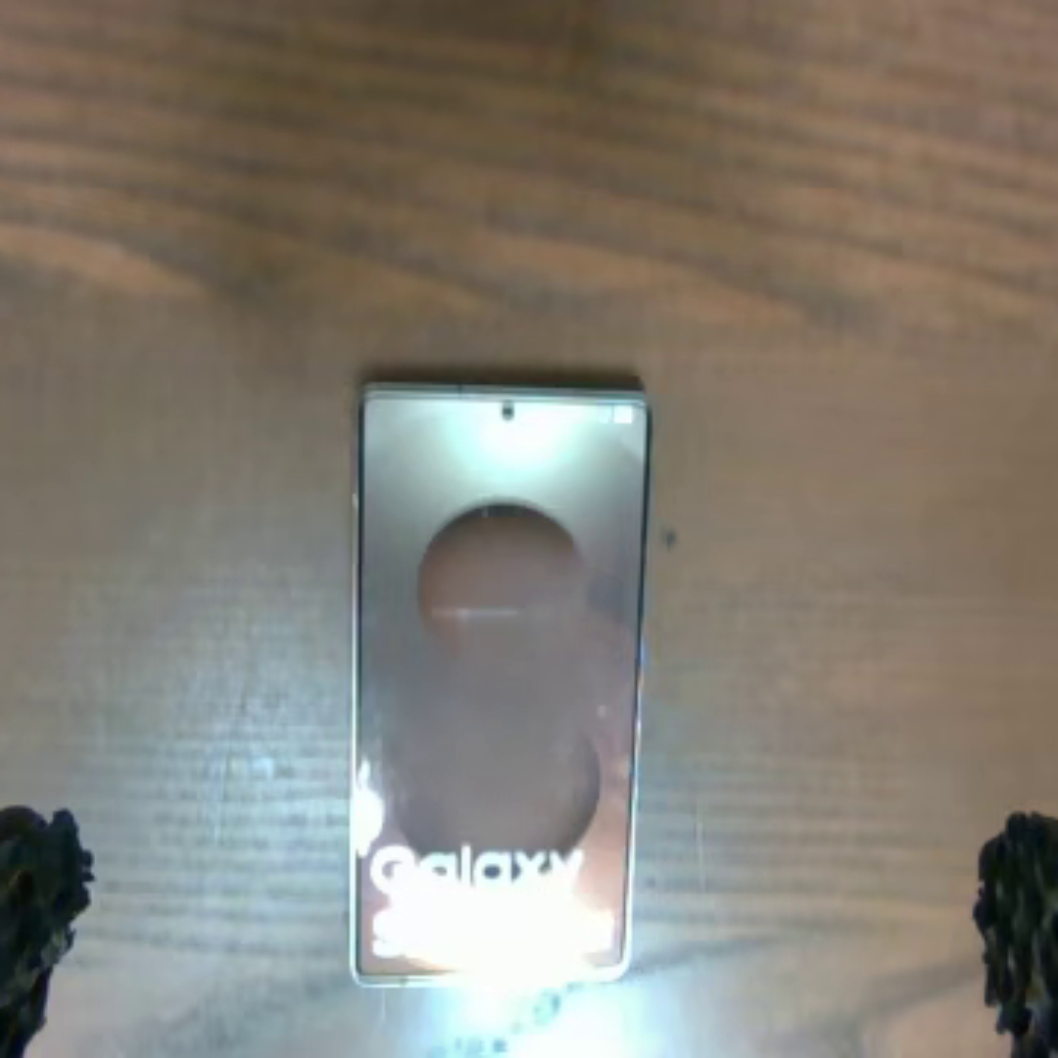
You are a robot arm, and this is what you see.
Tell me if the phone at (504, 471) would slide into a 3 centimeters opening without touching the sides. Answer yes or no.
no
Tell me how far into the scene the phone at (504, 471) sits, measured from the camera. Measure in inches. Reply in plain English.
The camera sees the phone at (504, 471) at a depth of 9.7 inches.
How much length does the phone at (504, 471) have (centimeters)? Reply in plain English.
Based on the photo, the length of the phone at (504, 471) is estimated at 16.2 centimeters.
